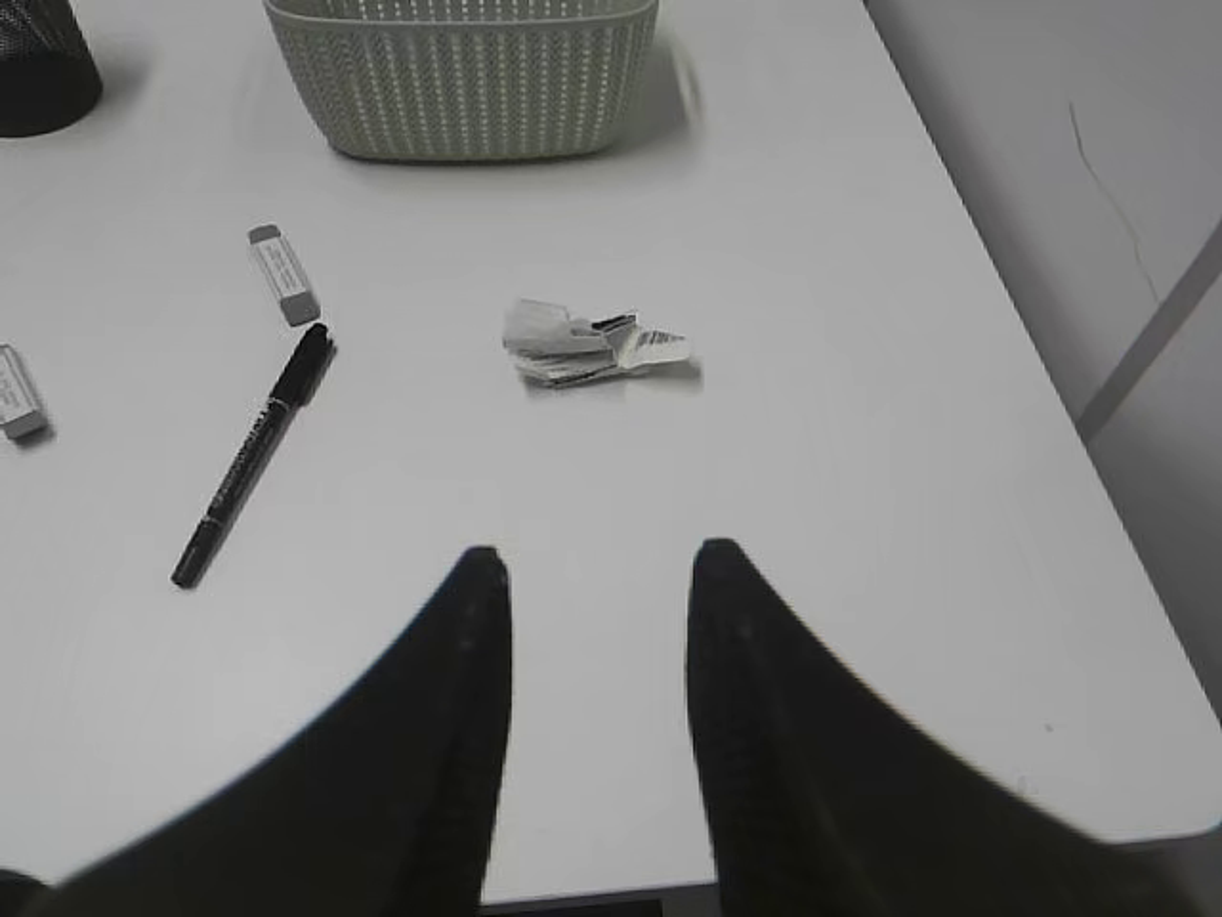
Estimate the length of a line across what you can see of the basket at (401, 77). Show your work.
Physical size ≈ 17.2 cm
Edge pixels: (294, 80), (638, 80)
Apparent size = 638 - 294 = 344 px
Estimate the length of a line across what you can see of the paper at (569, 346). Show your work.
Physical size ≈ 8.1 cm
Edge pixels: (503, 337), (680, 362)
Apparent size = sqrt((680 - 503)^2 + (362 - 337)^2) = 179 px
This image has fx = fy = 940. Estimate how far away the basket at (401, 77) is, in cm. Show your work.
Depth = focal length * physical size / apparent size = 940 * 17.2 / 344 = 47.0 cm
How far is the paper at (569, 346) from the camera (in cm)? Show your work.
Depth = focal length * physical size / apparent size = 940 * 8.1 / 179 = 42.5 cm
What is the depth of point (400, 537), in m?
0.37
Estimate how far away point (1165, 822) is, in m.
0.31
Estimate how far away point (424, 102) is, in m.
0.47
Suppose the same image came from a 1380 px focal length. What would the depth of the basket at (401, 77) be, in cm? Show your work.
Depth = focal length * physical size / apparent size = 1380 * 17.2 / 344 = 69.0 cm
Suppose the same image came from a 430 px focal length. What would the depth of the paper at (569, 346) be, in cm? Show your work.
Depth = focal length * physical size / apparent size = 430 * 8.1 / 179 = 19.5 cm
